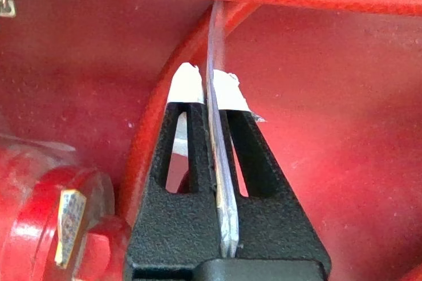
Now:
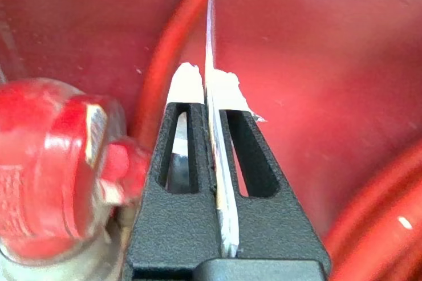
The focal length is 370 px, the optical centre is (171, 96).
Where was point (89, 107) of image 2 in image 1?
[63, 194]
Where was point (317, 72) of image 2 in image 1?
[338, 132]
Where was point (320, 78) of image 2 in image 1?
[340, 139]
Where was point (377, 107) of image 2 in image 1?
[408, 175]
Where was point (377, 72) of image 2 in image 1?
[410, 136]
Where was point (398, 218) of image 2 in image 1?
out of view
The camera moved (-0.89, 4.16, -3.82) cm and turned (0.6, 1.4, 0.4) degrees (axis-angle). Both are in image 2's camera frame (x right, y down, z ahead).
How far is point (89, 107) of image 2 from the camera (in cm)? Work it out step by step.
Same point in image 1: (63, 194)
Lens distortion: small
With the camera's turn undone = (63, 194) rotated by (-0.6, -1.4, -0.4) degrees = (54, 200)
Parallax in y = 200 - 107 = 93 px
Pixels from centre = 200 - 96 = 104 px
Depth = (focal length * move down - pixels from centre * move ahead) / parallax = (370 * 4.16 - 104 * (-3.82)) / 93 = (1539.2 - (-397.28)) / 93 = 1936.48 / 93 = 20.8 cm
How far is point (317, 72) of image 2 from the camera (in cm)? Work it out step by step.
Same point in image 1: (338, 132)
Lens distortion: small
With the camera's turn undone = (338, 132) rotated by (-0.6, -1.4, -0.4) degrees = (328, 134)
Parallax in y = 134 - 72 = 62 px
Pixels from centre = 134 - 96 = 38 px
Depth = (focal length * move down - pixels from centre * move ahead) / parallax = (370 * 4.16 - 38 * (-3.82)) / 62 = (1539.2 - (-145.16)) / 62 = 1684.36 / 62 = 27.2 cm
